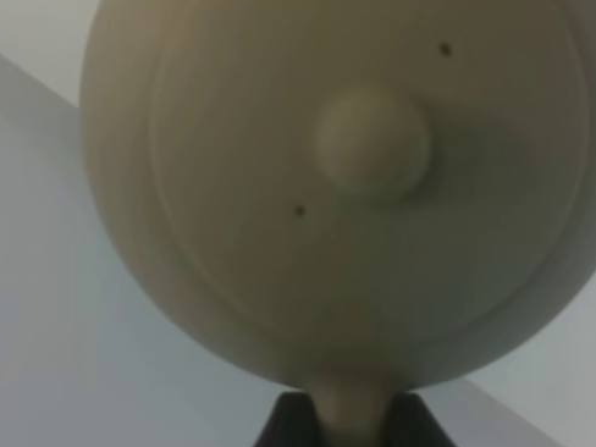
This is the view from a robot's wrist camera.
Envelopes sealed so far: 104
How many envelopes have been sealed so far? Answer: So far, 104 envelopes have been sealed.
Please verify whether the lens is less than 5.3 centimeters from the spot near (362, 152). Answer: No
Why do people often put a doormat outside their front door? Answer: It lets people wipe their shoes so less dirt gets inside.
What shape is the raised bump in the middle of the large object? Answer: The raised bump is round.
Distance from pixel (26, 21) to pixel (5, 132) in cm? No need to be exact. Number only. Answer: 6
Is pixel (331, 430) less than 5 centimeters out from the lens? Answer: No
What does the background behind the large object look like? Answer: Plain, pale grey surfaces
How far off is pixel (5, 132) from whoever took this picture in cm? No need to be exact. Number only. Answer: 35
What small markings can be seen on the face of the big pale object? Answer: It has two small dark dots on it.
